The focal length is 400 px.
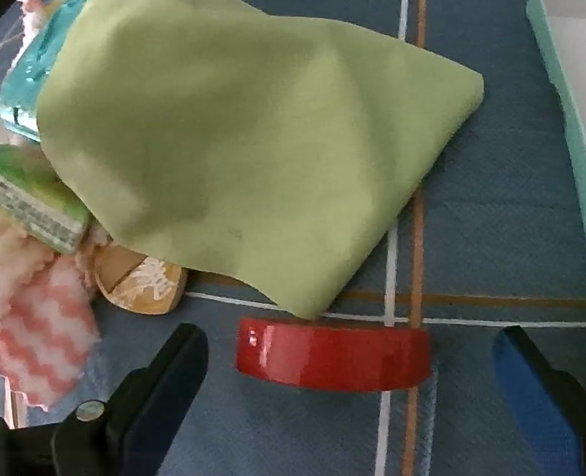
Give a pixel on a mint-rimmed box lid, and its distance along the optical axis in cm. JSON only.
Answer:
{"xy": [581, 174], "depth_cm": 11.6}

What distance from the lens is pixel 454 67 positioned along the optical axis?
0.146 m

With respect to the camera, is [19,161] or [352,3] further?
[352,3]

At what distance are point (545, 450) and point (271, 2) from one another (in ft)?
0.807

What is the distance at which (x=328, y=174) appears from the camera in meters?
0.134

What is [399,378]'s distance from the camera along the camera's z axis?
0.322ft

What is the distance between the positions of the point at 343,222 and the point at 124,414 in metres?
0.092

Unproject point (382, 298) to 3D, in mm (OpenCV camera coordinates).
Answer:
(32, 22, 141)

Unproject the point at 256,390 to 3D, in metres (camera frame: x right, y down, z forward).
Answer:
(-0.015, 0.057, 0.144)

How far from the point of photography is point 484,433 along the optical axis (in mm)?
115

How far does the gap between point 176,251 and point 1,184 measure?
84 mm

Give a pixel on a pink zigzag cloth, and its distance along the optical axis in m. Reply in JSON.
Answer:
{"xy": [38, 337], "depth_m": 0.148}

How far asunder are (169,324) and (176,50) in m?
0.108

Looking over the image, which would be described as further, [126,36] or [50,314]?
[50,314]

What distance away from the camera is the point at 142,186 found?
131 mm

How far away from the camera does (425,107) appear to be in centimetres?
13.6

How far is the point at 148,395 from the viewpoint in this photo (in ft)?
0.264

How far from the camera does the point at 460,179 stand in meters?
0.145

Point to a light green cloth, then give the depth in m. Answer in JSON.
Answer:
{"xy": [242, 147], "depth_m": 0.134}
